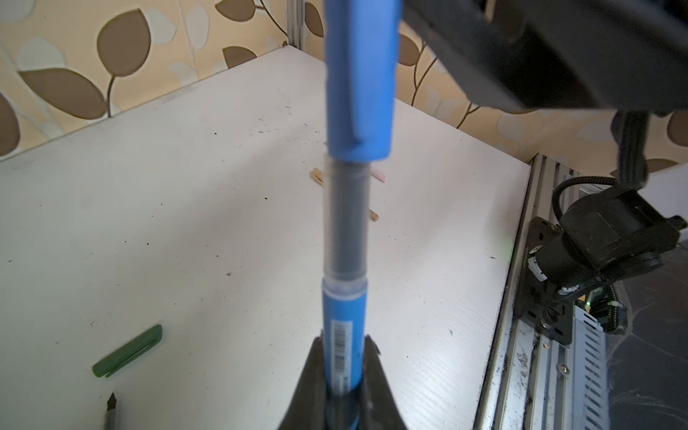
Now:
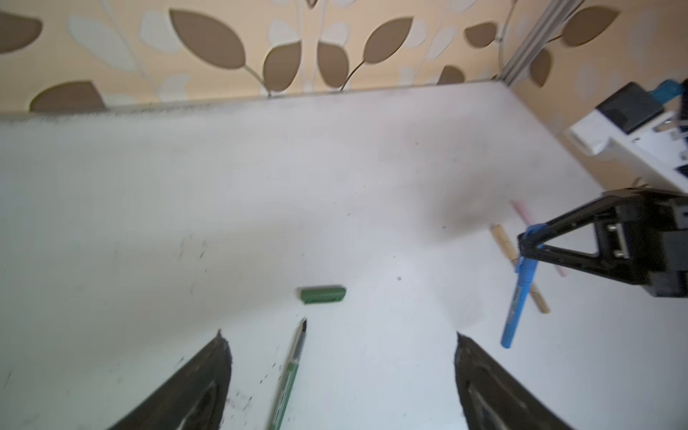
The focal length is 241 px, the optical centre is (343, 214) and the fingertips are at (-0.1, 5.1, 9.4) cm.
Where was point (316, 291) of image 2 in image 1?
[120, 352]
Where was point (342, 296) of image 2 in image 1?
[158, 336]
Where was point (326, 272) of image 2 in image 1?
[132, 319]
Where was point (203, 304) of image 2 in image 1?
out of view
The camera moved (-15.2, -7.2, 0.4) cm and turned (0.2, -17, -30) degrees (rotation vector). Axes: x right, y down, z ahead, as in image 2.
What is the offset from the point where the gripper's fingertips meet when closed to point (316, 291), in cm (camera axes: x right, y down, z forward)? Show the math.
In image 1: (120, 352)
Lens distortion: small
Corrected for the turn = (120, 352) rotated by (-0.2, 17, 30) degrees = (196, 237)
Parallax in x = 196 − 316 = -120 px
Pixels from centre = 196 − 343 = -147 px
Depth = (focal length × move right − pixels from centre × move ahead) / parallax = (241 × (-15.2) − (-147) × 0.4) / (-120) = (-3663.2 − (-58.8)) / (-120) = -3604.4 / (-120) = 30.0 cm
Right of the camera ≈ -3.4 cm
Down from the camera ≈ 9.0 cm
Offset = (right, down, depth) − fingertips = (-3.4, 9.0, 30.0) − (-0.1, 5.1, 9.4) = (-3.3, 3.9, 20.6) cm
Would the fingertips close on that exact spot? no
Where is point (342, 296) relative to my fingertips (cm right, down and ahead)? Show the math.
In image 1: (158, 336)
Lens distortion: small
Corrected for the turn = (158, 336) rotated by (-0.2, 17, 30) degrees = (223, 242)
Parallax in x = 223 − 342 = -119 px
Pixels from centre = 223 − 343 = -120 px
Depth = (focal length × move right − pixels from centre × move ahead) / parallax = (241 × (-15.2) − (-120) × 0.4) / (-119) = (-3663.2 − (-48)) / (-119) = -3615.2 / (-119) = 30.4 cm
Right of the camera ≈ -0.2 cm
Down from the camera ≈ 9.7 cm
Offset = (right, down, depth) − fingertips = (-0.2, 9.7, 30.4) − (-0.1, 5.1, 9.4) = (-0.1, 4.6, 21.0) cm
Would the fingertips close on that exact spot? no
